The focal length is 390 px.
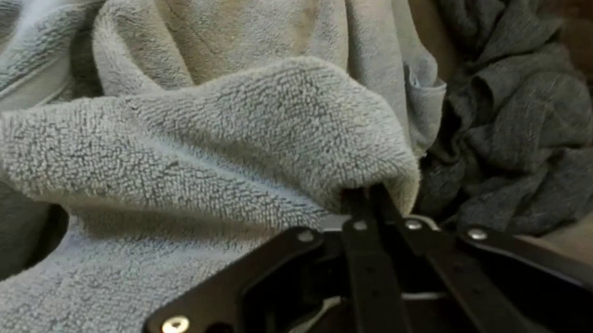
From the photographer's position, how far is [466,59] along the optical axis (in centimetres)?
57.4

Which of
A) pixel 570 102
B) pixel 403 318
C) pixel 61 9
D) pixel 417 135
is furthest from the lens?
pixel 570 102

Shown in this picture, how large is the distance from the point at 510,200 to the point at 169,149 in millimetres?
495

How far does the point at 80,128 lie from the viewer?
14.2 centimetres

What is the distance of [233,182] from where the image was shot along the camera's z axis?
0.15 metres

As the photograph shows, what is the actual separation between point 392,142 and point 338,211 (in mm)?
33

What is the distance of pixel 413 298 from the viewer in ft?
0.32

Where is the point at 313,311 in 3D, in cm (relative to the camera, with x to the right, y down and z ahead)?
(0.5, 4.6, 12.3)

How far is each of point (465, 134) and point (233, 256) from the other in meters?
0.45

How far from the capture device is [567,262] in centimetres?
10.7

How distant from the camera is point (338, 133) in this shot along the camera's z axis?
0.14 m

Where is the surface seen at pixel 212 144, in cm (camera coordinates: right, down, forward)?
(-3.1, -0.8, 14.5)

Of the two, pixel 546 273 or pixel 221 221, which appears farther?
pixel 221 221

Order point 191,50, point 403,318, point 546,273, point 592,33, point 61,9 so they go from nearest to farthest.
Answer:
1. point 403,318
2. point 546,273
3. point 61,9
4. point 191,50
5. point 592,33

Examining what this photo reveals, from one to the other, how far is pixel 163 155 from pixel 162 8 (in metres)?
0.20

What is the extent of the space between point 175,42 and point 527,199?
486 millimetres

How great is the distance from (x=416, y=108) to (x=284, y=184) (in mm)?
347

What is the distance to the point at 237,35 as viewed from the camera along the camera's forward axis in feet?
1.09

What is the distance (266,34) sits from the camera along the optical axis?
0.34 metres

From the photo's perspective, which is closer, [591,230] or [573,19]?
[591,230]

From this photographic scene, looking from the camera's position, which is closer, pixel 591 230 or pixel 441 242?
pixel 441 242

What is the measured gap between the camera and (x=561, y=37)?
61.7 cm

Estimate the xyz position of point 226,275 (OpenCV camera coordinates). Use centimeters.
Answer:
(-1.8, 2.9, 10.2)
